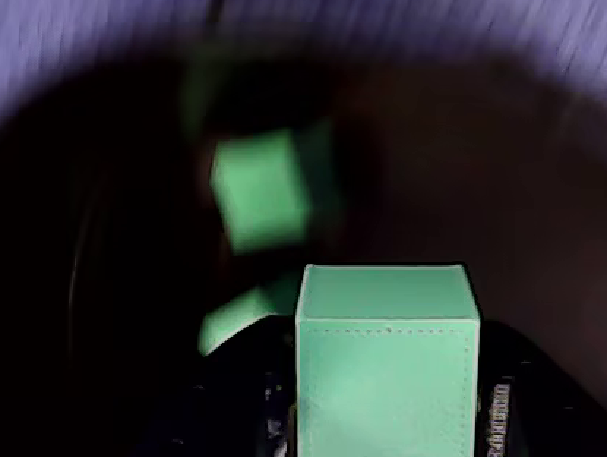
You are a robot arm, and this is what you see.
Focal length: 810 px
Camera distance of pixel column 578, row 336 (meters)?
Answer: 0.195
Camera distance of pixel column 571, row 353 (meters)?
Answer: 0.197
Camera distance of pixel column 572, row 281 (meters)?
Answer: 0.193
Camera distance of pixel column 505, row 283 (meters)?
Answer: 0.201
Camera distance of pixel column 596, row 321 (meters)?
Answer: 0.192
